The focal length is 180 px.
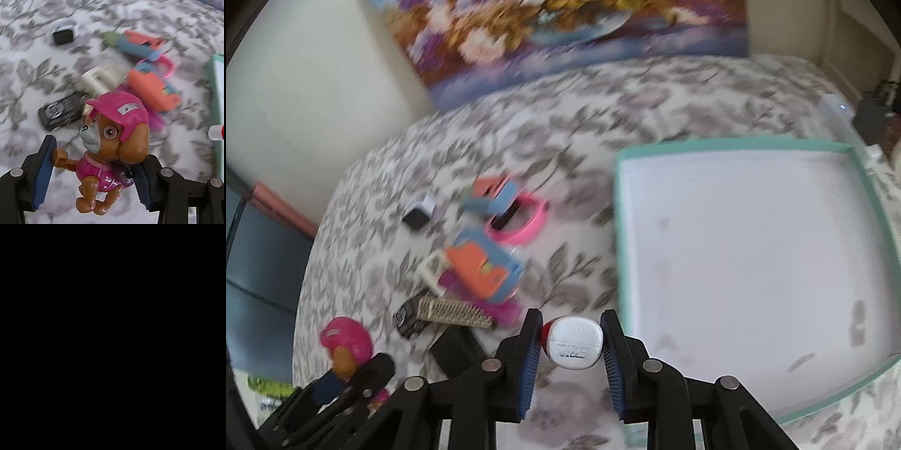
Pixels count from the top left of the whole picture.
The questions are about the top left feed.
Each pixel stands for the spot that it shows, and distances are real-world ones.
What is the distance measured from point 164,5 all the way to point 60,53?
272 mm

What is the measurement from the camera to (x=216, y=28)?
1.117 ft

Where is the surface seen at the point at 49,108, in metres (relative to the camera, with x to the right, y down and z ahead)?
(-0.075, -0.004, 0.200)

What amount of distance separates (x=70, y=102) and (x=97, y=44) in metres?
0.127

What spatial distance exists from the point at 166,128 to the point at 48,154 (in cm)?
18.3

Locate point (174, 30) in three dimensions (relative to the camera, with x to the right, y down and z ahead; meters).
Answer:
(0.132, -0.161, 0.312)

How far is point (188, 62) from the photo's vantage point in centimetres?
28.6

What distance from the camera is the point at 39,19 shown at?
0.289 meters

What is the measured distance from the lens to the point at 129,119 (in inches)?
3.42

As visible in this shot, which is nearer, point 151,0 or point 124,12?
point 124,12

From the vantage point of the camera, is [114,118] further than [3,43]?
No

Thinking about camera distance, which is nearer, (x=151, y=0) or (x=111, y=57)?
(x=111, y=57)

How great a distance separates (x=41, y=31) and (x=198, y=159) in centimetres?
33.8

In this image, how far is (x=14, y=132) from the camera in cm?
20.9

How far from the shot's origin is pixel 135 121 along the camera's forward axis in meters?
0.088

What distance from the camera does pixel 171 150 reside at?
228mm

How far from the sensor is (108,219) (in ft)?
0.612
